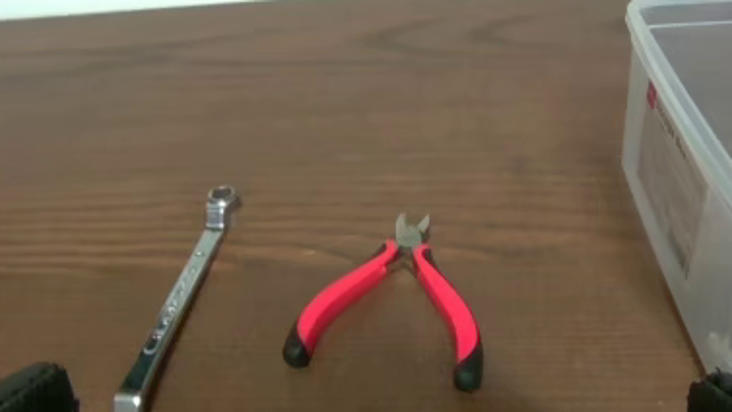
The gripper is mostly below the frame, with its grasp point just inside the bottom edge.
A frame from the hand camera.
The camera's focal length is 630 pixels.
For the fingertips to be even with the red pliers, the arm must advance 0.17 m.
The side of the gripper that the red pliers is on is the left.
